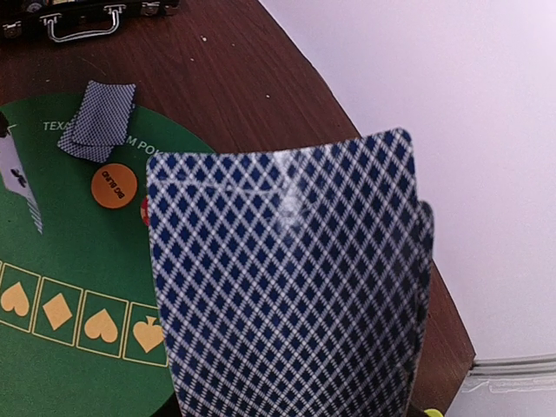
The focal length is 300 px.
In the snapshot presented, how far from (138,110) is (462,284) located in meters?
0.57

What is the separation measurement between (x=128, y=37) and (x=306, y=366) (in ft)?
1.46

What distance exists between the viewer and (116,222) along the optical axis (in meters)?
0.26

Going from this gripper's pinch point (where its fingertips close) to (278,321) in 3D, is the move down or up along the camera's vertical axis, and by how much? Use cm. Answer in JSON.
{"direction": "up", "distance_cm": 3.1}

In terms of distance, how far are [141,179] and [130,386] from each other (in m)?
0.20

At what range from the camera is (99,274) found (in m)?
0.23

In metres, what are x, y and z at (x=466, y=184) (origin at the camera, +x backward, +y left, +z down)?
(-0.386, -0.280, -0.032)

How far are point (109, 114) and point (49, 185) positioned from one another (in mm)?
104

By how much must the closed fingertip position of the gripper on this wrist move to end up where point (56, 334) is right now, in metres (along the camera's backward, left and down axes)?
(-0.101, 0.204, 0.061)

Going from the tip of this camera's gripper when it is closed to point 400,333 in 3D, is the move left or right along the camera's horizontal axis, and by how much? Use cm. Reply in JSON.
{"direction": "right", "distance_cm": 2.3}

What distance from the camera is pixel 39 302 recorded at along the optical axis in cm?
19.4

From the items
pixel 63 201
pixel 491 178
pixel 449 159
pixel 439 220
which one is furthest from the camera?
pixel 439 220

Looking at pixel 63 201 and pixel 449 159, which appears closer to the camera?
pixel 63 201

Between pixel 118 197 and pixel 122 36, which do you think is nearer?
pixel 118 197

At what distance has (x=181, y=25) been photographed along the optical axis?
38.2cm

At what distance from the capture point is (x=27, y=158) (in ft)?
0.74

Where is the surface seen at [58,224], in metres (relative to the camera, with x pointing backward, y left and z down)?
(-0.226, 0.214, 0.018)

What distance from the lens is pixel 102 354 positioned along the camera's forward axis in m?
0.21

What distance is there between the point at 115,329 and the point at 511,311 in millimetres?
581

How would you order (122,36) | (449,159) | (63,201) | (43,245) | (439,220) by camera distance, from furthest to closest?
(439,220), (449,159), (122,36), (63,201), (43,245)

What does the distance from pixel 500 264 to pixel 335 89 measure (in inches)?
16.12

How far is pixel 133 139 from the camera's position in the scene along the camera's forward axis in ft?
0.96

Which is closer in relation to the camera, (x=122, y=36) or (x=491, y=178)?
(x=122, y=36)

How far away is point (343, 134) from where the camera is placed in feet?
1.51

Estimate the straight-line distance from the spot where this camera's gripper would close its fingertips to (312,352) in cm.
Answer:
4.3

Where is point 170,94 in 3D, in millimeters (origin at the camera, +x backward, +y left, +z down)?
(-334, 140, -140)

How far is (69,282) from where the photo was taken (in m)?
0.22
